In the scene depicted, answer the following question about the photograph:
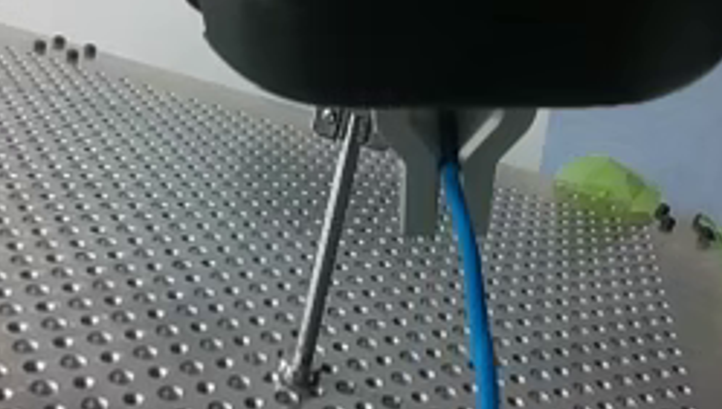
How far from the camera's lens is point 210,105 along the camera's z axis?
0.695 m

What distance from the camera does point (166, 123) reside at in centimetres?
63.1

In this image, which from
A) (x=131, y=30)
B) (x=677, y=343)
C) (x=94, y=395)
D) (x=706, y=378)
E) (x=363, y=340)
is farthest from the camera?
(x=131, y=30)

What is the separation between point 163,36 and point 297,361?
3.166 ft

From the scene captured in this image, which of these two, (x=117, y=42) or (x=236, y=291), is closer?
(x=236, y=291)

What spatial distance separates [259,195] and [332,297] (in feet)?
0.409

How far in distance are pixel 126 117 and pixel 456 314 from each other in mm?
302

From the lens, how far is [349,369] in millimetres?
377

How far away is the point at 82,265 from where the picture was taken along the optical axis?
41.1 centimetres

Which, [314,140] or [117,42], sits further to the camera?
[117,42]

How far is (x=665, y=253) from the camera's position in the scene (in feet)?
1.988

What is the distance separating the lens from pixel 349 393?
366mm

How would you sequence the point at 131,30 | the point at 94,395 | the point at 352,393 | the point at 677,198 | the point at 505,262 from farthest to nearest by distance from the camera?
the point at 131,30, the point at 677,198, the point at 505,262, the point at 352,393, the point at 94,395

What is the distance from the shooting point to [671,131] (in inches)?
36.00

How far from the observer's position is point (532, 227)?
59.5 cm

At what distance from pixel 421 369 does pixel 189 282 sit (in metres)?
0.117

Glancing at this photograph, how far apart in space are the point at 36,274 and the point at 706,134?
73.3 cm

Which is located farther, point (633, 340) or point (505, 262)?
point (505, 262)

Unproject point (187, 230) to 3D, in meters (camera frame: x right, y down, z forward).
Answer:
(-0.093, 0.014, 0.472)

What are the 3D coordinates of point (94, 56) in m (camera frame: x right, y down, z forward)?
(-0.225, -0.125, 0.747)

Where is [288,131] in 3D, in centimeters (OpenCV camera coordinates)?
(-5.6, -5.6, 67.5)

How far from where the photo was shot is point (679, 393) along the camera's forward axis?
42.3cm

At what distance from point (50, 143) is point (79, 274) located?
17.1 cm
